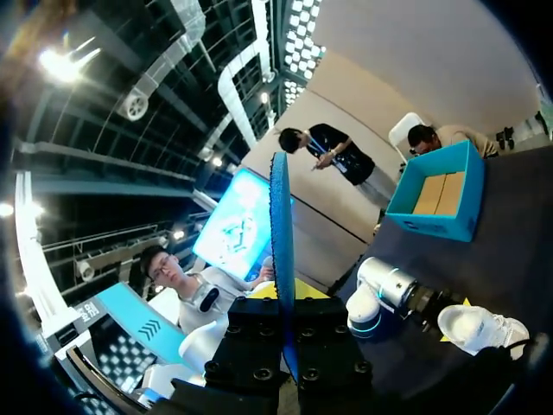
1. Find the depth of pixel <323, 231>.
(A) 0.77 m (B) 1.25 m (C) 2.00 m
(C) 2.00 m
2. Find the depth of pixel <362, 247>.
(A) 3.27 m (B) 1.26 m (C) 0.79 m (D) 2.03 m
(D) 2.03 m
3. Find the depth of pixel <416, 85>.
(A) 3.16 m (B) 0.98 m (C) 0.54 m (D) 1.76 m
(B) 0.98 m
